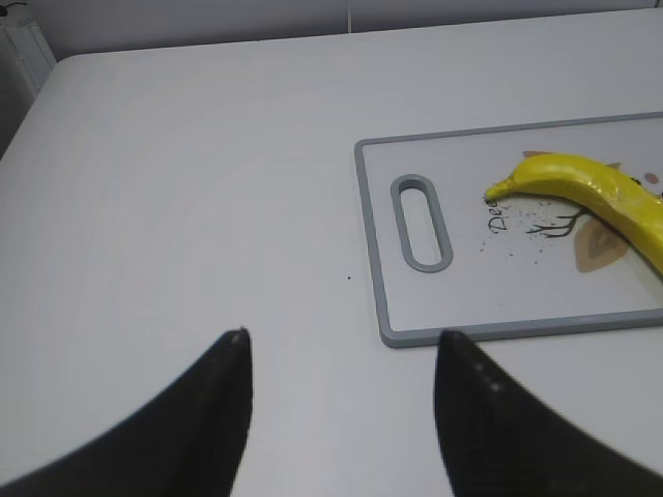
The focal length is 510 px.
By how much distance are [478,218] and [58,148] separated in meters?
0.441

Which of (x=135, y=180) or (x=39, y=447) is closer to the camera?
(x=39, y=447)

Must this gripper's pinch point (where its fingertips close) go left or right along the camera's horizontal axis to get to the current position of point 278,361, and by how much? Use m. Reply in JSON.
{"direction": "left", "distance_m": 0.043}

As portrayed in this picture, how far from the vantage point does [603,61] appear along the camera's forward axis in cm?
57.0

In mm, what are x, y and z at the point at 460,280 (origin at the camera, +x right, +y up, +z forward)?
(98, -36, 396)

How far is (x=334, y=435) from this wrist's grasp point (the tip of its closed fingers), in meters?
0.234

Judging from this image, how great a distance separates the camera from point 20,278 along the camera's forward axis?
43.7cm

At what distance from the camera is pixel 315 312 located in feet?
1.288

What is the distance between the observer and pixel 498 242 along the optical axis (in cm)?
41.6

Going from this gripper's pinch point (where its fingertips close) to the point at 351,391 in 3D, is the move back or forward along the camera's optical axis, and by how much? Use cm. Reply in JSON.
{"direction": "forward", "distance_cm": 23.0}

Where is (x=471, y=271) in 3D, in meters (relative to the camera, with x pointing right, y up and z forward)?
(0.108, -0.030, 0.400)

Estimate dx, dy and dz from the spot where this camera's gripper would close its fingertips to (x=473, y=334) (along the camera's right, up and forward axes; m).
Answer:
(0.098, -0.040, 0.246)

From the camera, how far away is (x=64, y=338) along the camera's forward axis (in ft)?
1.296

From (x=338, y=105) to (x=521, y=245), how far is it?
0.845 ft

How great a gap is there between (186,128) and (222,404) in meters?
0.502

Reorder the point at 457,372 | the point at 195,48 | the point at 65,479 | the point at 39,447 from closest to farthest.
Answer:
the point at 65,479 < the point at 457,372 < the point at 39,447 < the point at 195,48

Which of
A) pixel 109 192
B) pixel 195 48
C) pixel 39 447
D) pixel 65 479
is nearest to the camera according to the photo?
pixel 65 479

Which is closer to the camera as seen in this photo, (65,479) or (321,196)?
(65,479)

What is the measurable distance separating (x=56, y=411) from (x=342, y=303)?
0.215m

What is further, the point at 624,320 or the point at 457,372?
the point at 624,320

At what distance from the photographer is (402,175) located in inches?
18.75

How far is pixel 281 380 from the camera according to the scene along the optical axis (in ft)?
1.177

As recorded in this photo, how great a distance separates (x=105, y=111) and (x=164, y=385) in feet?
1.190

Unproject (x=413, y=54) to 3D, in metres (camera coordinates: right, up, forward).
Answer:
(0.095, 0.215, 0.612)

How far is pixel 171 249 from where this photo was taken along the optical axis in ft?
1.461

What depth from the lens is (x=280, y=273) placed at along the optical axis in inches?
16.47

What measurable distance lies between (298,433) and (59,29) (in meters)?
0.592
